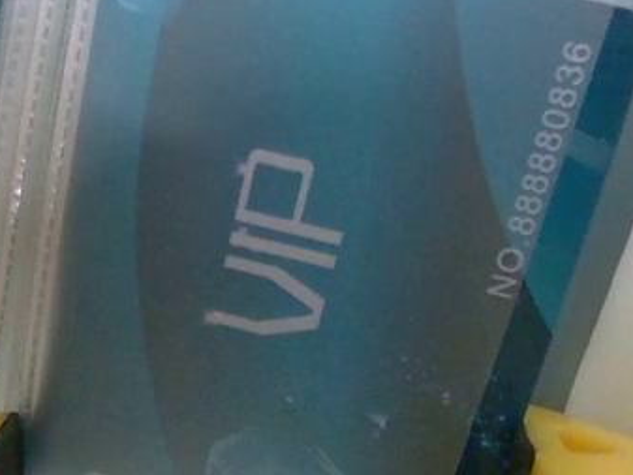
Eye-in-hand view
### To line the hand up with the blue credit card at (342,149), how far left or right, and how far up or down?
Right: 0.9cm and up: 4.2cm.

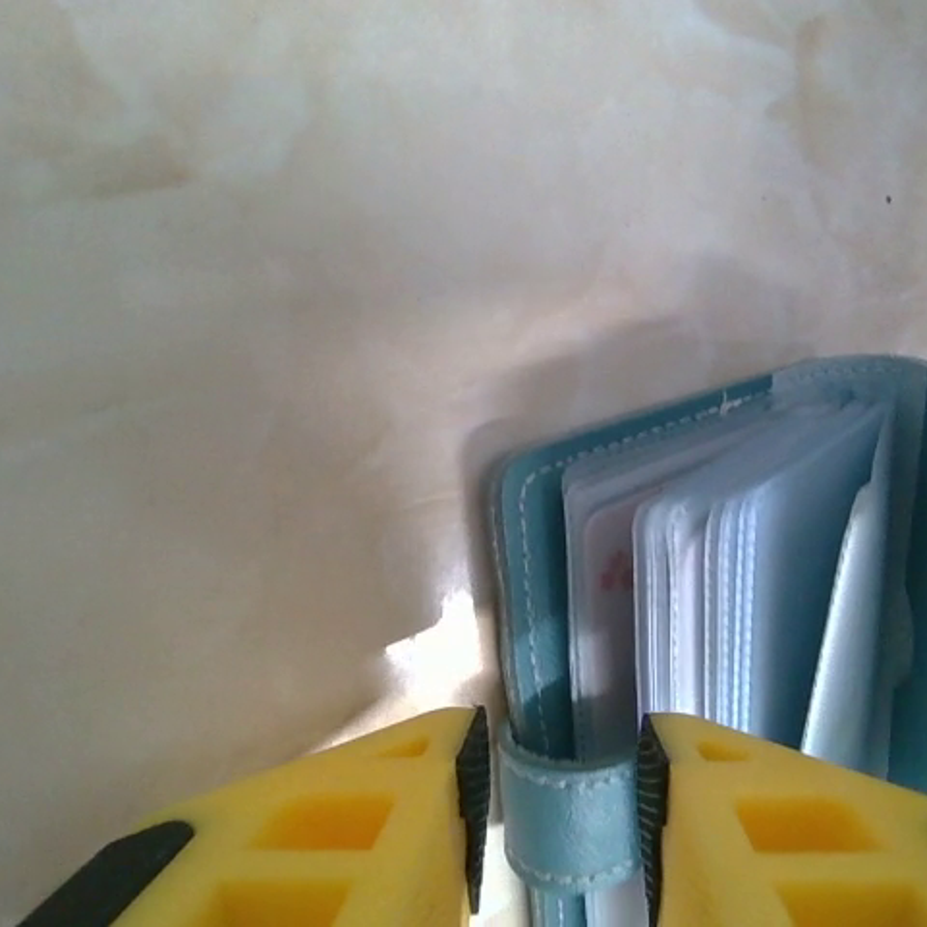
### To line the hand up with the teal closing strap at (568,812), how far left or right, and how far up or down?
Right: 0.0cm and down: 1.3cm.

